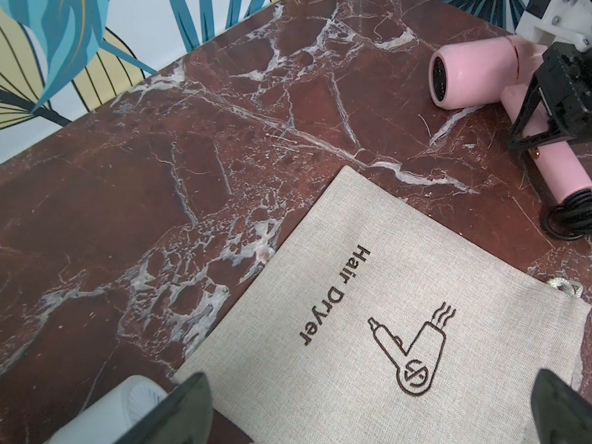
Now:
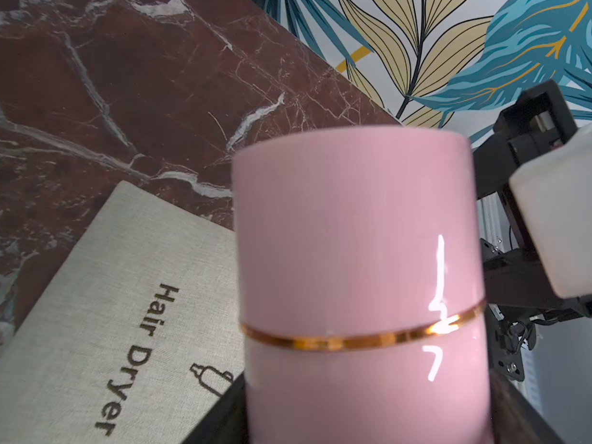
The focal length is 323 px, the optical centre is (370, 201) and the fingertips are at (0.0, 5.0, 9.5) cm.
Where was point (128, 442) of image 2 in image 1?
[316, 357]
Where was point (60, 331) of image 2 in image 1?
[293, 261]
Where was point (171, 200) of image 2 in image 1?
[378, 183]
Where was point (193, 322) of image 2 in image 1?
[377, 282]
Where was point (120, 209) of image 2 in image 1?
[340, 184]
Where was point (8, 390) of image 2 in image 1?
[263, 288]
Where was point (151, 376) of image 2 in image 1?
[340, 315]
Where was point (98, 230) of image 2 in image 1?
[325, 198]
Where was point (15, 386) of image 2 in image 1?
[267, 287]
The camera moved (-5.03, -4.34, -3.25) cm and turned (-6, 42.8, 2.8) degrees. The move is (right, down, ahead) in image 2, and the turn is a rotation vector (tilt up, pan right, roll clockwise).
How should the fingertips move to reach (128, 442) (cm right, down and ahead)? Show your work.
In image 1: (316, 357)
Lens distortion: small
Without the rotation = (316, 357) rotated by (6, -42.8, -2.8) degrees = (-15, 401)
Shift in x = -15 - 128 = -143 px
Pixels from centre = -15 - 370 = -385 px
Depth = (focal length * move right - pixels from centre * move ahead) / shift = (323 * (-5.03) - (-385) * (-3.25)) / (-143) = (-1624.69 - 1251.25) / (-143) = -2875.94 / (-143) = 20.1 cm
Right of the camera ≈ -15.1 cm
Down from the camera ≈ 14.1 cm
Offset = (right, down, depth) - fingertips = (-15.1, 14.1, 20.1) - (0.0, 5.0, 9.5) = (-15.1, 9.1, 10.6) cm
If I closed now, would that point be between the fingertips? no
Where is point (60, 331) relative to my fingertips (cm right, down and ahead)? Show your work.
In image 1: (293, 261)
Lens distortion: small
Without the rotation = (293, 261) rotated by (6, -42.8, -2.8) degrees = (-98, 270)
Shift in x = -98 - 60 = -158 px
Pixels from centre = -98 - 370 = -468 px
Depth = (focal length * move right - pixels from centre * move ahead) / shift = (323 * (-5.03) - (-468) * (-3.25)) / (-158) = (-1624.69 - 1521) / (-158) = -3145.69 / (-158) = 19.9 cm
Right of the camera ≈ -19.1 cm
Down from the camera ≈ 7.6 cm
Offset = (right, down, depth) - fingertips = (-19.1, 7.6, 19.9) - (0.0, 5.0, 9.5) = (-19.1, 2.6, 10.4) cm
If I closed now, would that point be between the fingertips? no
